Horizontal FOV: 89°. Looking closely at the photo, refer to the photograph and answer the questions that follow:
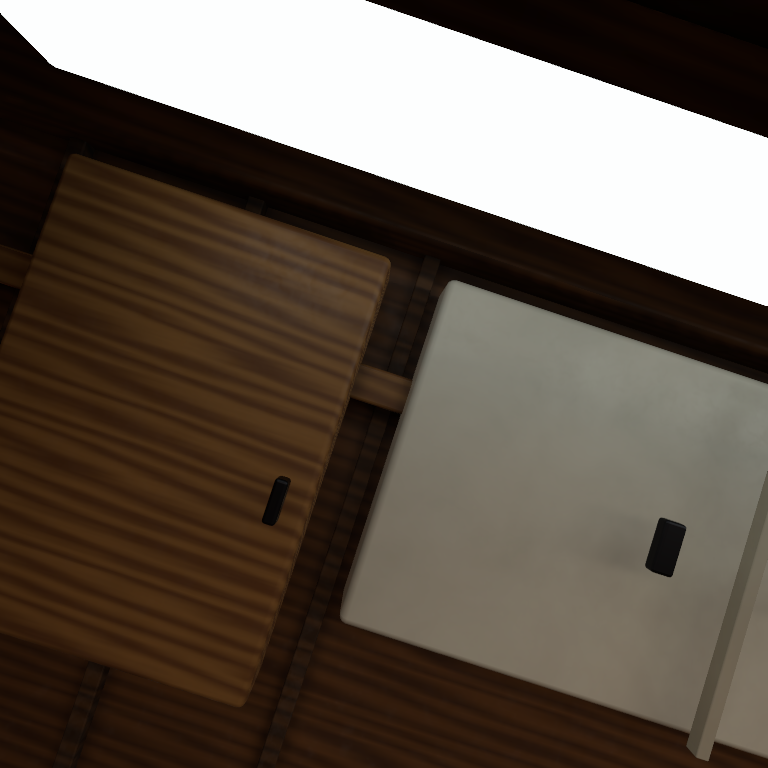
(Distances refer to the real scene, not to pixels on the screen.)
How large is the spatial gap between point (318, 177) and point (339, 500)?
0.92 meters

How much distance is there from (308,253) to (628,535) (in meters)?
1.06

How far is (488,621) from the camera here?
953 mm

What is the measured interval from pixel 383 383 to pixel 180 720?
1.16 metres

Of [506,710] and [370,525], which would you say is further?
[506,710]

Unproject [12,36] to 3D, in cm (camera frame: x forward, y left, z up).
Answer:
(104.3, 99.6, 93.2)

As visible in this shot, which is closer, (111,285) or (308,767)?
(111,285)

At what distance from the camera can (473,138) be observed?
0.48 meters

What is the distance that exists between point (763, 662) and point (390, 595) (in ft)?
3.09

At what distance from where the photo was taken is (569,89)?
15.46 inches

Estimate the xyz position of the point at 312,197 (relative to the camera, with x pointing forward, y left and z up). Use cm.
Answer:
(105.2, 19.3, 50.4)

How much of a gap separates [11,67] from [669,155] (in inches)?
61.63

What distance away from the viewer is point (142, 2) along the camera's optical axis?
1.442ft

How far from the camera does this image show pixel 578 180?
0.49 metres

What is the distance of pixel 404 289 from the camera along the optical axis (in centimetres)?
119.0

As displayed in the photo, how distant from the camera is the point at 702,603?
96.5 cm

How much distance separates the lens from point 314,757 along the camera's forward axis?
3.775ft

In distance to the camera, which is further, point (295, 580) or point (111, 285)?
point (295, 580)

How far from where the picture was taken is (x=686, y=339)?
3.767 ft

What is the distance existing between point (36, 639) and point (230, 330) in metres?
0.87

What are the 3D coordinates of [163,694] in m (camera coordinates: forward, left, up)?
(1.146, 0.649, -0.914)
